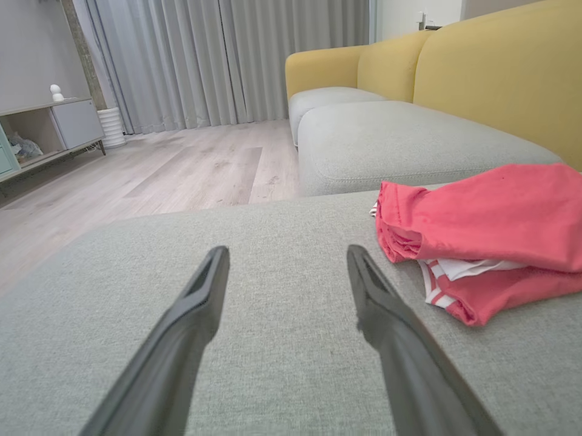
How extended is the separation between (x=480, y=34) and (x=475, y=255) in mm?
1141

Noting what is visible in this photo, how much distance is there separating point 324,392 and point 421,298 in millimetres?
105

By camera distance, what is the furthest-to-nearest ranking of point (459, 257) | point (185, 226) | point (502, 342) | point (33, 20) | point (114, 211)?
point (33, 20) > point (114, 211) > point (185, 226) > point (459, 257) > point (502, 342)

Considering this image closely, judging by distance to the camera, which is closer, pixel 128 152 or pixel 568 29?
pixel 568 29

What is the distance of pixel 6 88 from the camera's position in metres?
1.996

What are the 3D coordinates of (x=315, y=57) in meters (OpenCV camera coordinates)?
(0.207, -1.349, 2.538)

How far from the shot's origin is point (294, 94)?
2.597m

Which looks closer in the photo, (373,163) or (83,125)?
(373,163)

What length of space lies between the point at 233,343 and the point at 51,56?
3.343 m

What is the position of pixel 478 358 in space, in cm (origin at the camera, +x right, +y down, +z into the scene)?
(11.2, 8.4, 17.2)

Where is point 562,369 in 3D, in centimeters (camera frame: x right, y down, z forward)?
(15.6, 8.7, 16.1)

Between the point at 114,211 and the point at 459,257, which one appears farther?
the point at 114,211

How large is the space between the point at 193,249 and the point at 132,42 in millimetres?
3715

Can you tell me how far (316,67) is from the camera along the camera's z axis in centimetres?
255.7

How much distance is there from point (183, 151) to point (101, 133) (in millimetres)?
775

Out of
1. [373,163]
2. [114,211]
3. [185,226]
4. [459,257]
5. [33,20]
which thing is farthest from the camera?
[33,20]

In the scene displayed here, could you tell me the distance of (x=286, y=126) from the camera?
2.998 m

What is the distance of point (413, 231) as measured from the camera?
0.235m

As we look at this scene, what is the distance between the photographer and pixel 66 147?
2.120 meters

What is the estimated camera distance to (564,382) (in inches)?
6.08

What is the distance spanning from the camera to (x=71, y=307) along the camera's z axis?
24.5cm

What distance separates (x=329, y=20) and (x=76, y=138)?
2.630 m

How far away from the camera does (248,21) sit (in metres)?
3.068
